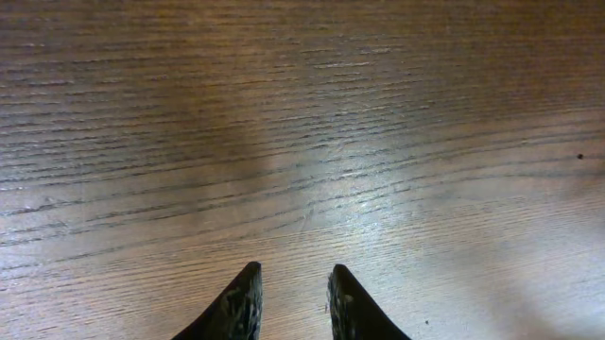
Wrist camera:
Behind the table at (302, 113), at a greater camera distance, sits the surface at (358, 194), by 2.4 centimeters.
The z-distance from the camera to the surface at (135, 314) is 12.0 centimeters.
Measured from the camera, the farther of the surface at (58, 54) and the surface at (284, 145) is the surface at (284, 145).
